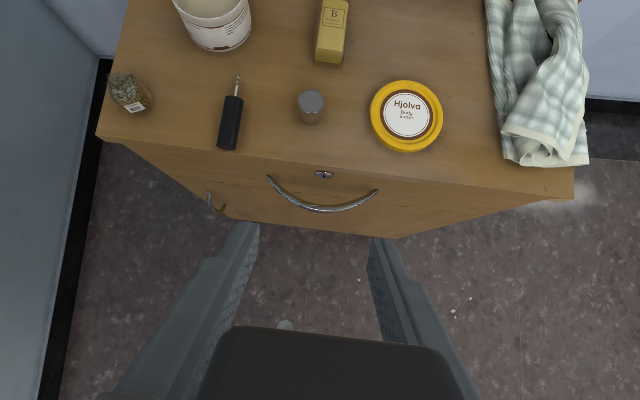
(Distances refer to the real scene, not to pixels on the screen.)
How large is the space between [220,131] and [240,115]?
0.94 inches

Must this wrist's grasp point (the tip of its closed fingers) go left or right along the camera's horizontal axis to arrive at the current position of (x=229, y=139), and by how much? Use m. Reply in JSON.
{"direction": "left", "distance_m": 0.076}

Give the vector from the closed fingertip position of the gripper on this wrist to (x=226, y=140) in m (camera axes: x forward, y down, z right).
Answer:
(0.141, -0.074, -0.078)

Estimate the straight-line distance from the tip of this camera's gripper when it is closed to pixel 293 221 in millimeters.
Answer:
657

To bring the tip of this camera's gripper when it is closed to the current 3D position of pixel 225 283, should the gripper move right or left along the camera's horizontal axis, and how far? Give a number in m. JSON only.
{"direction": "left", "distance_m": 0.027}

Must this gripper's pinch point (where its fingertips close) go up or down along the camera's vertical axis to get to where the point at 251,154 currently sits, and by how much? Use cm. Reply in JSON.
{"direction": "up", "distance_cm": 6.4}

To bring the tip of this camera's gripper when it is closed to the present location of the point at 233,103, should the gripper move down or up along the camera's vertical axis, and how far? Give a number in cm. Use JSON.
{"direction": "up", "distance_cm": 10.8}

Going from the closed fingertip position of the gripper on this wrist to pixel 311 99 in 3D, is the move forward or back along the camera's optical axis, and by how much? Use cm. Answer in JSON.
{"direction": "forward", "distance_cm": 14.1}

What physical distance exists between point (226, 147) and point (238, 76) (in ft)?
0.23

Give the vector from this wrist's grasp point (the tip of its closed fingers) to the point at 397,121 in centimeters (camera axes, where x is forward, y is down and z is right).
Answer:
(16.5, -9.5, 7.5)

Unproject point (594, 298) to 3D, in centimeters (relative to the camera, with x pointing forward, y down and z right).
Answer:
(109.5, 30.4, 84.7)

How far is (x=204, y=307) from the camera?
9.9 centimetres

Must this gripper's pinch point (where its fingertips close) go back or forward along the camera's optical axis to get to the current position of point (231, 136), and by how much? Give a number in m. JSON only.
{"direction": "forward", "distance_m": 0.143}

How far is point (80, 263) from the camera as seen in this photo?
3.327 feet

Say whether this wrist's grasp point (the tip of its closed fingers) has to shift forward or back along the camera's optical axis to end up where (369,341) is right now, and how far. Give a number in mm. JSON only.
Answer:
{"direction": "back", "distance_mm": 119}

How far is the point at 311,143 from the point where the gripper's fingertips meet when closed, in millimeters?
180

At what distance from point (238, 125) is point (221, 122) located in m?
0.01

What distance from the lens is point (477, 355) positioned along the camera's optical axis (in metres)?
1.04

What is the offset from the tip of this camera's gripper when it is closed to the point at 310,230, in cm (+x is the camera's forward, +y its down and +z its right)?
(91.2, 7.1, -2.6)

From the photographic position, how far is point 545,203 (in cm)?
114.0
